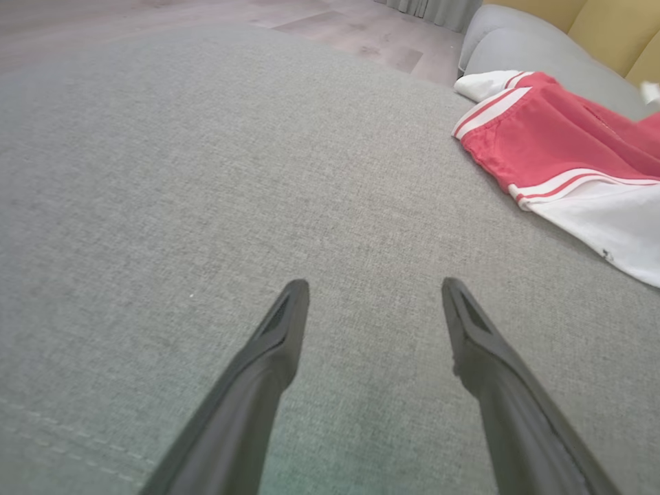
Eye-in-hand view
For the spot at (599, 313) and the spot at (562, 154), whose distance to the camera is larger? The spot at (562, 154).
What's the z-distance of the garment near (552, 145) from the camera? 9.0 inches.
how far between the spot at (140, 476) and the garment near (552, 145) 11.5 inches.
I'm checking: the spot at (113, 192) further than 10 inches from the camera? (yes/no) No.
